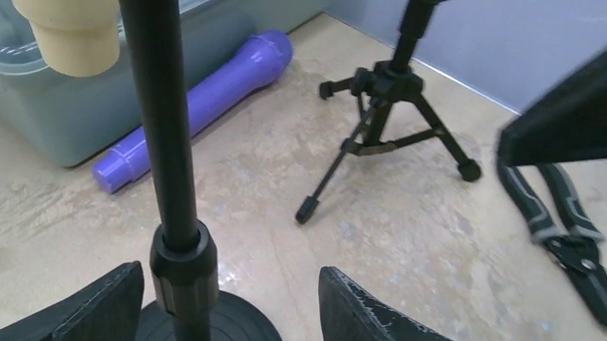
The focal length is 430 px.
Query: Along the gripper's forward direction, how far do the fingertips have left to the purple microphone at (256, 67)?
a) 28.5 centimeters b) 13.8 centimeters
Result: a)
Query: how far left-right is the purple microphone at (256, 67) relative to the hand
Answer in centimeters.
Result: right 1.2 centimeters
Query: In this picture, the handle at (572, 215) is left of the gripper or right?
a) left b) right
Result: b)
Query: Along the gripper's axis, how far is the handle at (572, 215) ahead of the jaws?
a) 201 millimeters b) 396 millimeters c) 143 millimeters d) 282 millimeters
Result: c)
